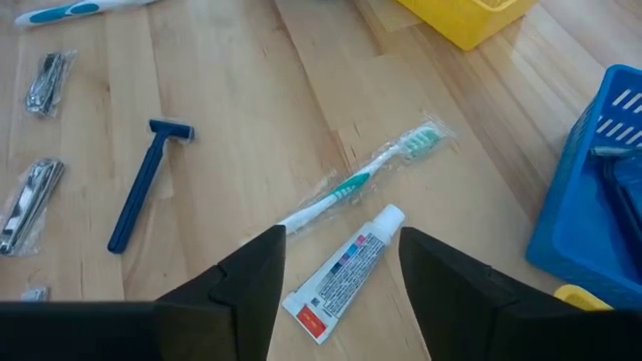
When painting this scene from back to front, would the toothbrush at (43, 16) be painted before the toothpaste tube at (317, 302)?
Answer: yes
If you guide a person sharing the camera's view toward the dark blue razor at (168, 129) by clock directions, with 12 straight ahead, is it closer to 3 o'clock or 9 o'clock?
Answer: 9 o'clock
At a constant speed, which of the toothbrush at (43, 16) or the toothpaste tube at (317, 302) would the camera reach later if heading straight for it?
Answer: the toothbrush
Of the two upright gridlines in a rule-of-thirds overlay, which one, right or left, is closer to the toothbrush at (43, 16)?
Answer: left
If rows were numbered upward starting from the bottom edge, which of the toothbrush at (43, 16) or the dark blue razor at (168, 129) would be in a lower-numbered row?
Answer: the dark blue razor
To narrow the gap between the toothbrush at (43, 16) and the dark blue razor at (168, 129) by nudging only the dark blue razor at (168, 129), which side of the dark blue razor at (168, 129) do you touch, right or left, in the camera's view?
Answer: right
